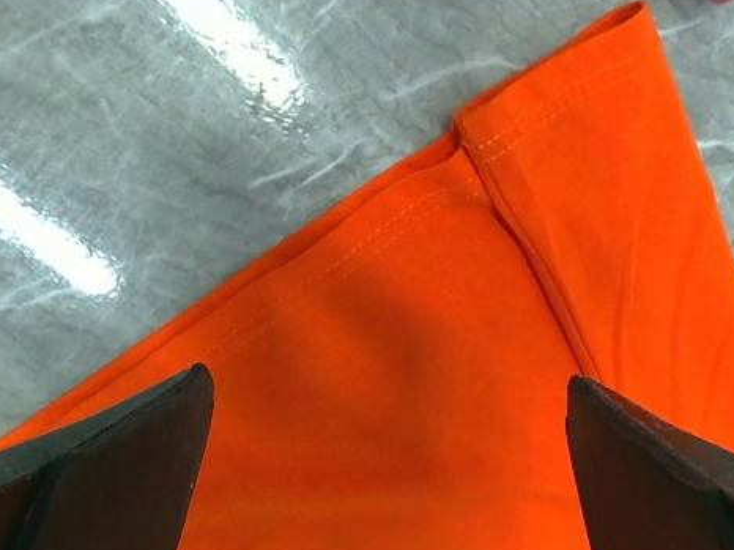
the orange cloth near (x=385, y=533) left/right from fingers = left: 0.6 centimeters
the orange cloth forward offset from the fingertips along the tool axis = 1.2 centimeters
